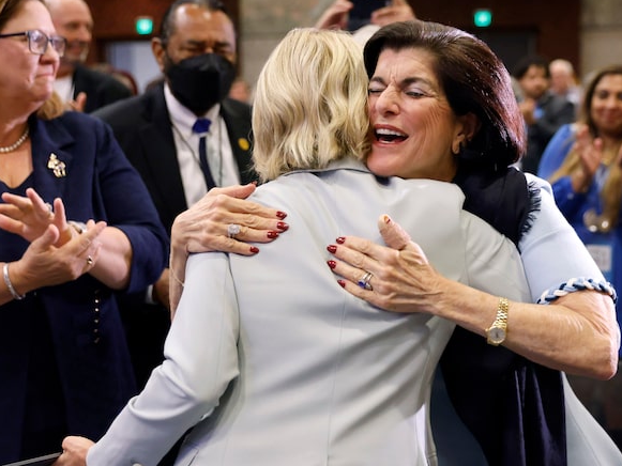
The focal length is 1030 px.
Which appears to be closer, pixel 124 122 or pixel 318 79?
pixel 318 79

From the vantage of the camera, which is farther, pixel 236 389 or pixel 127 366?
pixel 127 366

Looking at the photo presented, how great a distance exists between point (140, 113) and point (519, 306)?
1895 mm

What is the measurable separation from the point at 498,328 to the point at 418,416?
0.65 feet

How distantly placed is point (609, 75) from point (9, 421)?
326 centimetres

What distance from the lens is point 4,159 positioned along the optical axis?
7.68 feet

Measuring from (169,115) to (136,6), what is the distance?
9189mm

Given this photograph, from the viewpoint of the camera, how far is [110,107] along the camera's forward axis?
11.0ft

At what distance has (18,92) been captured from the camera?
233 cm

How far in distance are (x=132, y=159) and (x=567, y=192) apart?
6.59ft

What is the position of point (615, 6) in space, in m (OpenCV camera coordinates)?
(3.64, -2.71, 12.46)

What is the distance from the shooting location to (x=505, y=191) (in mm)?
1806

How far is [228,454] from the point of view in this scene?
5.28 feet

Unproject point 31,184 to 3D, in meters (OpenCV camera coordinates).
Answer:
(-0.63, -0.11, 2.31)

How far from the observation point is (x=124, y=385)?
93.5 inches

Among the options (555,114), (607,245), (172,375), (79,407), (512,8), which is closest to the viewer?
(172,375)

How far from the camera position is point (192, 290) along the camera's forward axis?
64.6 inches

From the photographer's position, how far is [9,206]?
6.75 ft

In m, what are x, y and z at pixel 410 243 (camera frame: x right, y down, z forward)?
(0.16, 0.02, 1.65)

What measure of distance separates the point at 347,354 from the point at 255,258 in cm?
22

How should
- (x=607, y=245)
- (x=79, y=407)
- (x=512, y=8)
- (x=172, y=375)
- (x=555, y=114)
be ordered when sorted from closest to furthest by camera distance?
(x=172, y=375) < (x=79, y=407) < (x=607, y=245) < (x=555, y=114) < (x=512, y=8)

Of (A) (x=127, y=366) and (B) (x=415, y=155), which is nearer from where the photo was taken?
(B) (x=415, y=155)

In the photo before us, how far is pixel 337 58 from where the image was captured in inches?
69.0
